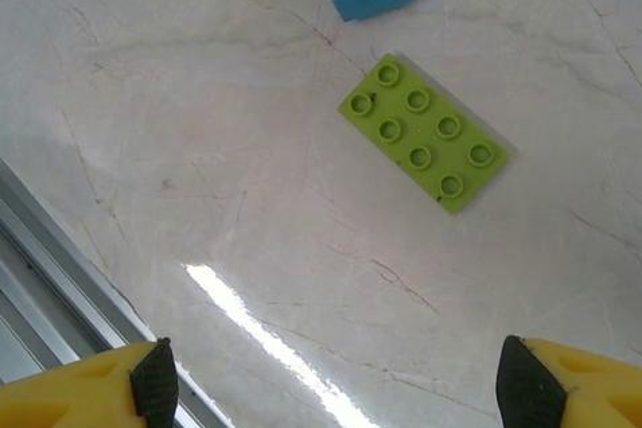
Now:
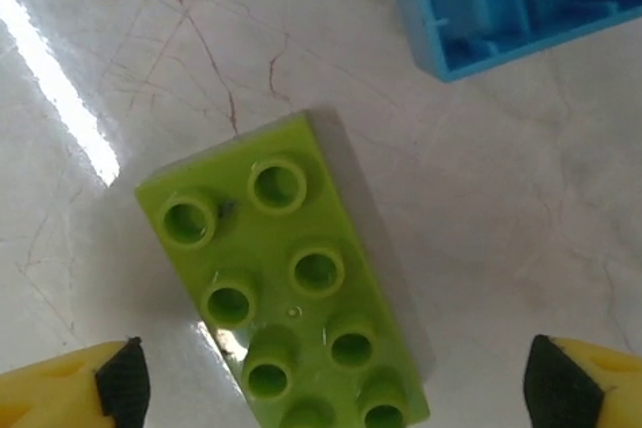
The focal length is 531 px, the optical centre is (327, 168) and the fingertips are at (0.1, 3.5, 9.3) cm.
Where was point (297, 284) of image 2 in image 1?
[411, 107]
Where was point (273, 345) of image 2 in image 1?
[415, 139]
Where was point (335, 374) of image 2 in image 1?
[449, 144]
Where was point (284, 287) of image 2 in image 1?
[407, 112]
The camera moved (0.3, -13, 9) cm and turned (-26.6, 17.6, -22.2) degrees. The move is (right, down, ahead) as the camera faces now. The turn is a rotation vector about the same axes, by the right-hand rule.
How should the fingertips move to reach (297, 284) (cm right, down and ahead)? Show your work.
In image 1: (411, 107)
Lens distortion: small
Without the rotation = (411, 107) rotated by (26.6, -17.6, 22.2) degrees = (322, -160)
Parallax in y = -160 - 284 = -444 px
Pixels from centre = -160 - 168 = -328 px
Depth = (focal length * move down - pixels from centre * move ahead) / parallax = (531 * (-13) - (-328) * 9) / (-444) = (-6903 - (-2952)) / (-444) = -3951 / (-444) = 8.9 cm
Right of the camera = (x - centre x) * depth / focal length = (297 - 327) * 8.9 / 531 = -0.5 cm
Down from the camera = (y - centre y) * depth / focal length = (284 - 168) * 8.9 / 531 = 1.9 cm
From the fingertips = (right, down, depth) - fingertips = (-0.5, 1.9, 8.9) - (0.1, 3.5, 9.3) = (-0.6, -1.6, -0.4) cm
Between the fingers? maybe
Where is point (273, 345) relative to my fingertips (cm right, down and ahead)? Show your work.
In image 1: (415, 139)
Lens distortion: small
Without the rotation = (415, 139) rotated by (26.6, -17.6, 22.2) degrees = (310, -120)
Parallax in y = -120 - 345 = -465 px
Pixels from centre = -120 - 168 = -288 px
Depth = (focal length * move down - pixels from centre * move ahead) / parallax = (531 * (-13) - (-288) * 9) / (-465) = (-6903 - (-2592)) / (-465) = -4311 / (-465) = 9.3 cm
Right of the camera = (x - centre x) * depth / focal length = (273 - 327) * 9.3 / 531 = -0.9 cm
Down from the camera = (y - centre y) * depth / focal length = (345 - 168) * 9.3 / 531 = 3.1 cm
From the fingertips = (right, down, depth) - fingertips = (-0.9, 3.1, 9.3) - (0.1, 3.5, 9.3) = (-1.0, -0.4, 0.0) cm
Between the fingers? yes
